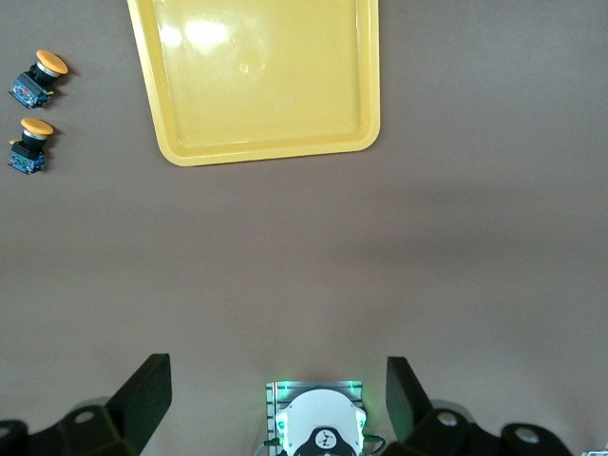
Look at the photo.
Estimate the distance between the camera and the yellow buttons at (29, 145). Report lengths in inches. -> ~21.5 in
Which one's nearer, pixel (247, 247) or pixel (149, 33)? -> pixel (149, 33)
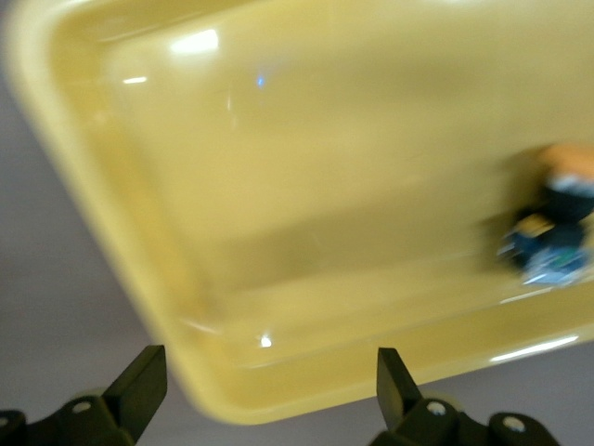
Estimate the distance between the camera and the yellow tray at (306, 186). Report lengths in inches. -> ~8.2 in
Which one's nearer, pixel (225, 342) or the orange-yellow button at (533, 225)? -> the orange-yellow button at (533, 225)
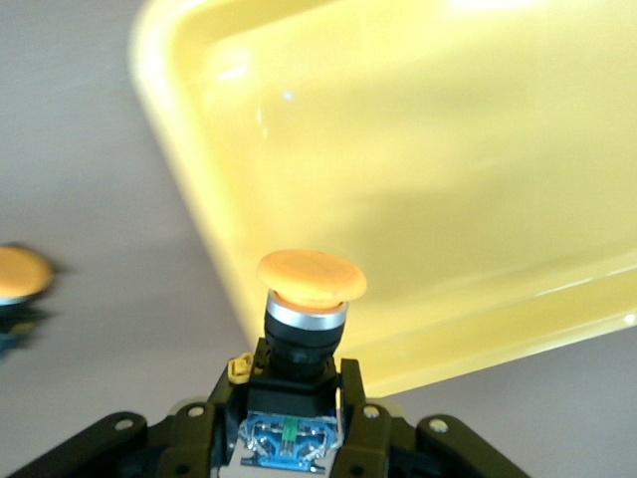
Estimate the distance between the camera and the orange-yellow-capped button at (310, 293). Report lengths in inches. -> ~5.1 in
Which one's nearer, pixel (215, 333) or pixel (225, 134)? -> pixel (225, 134)
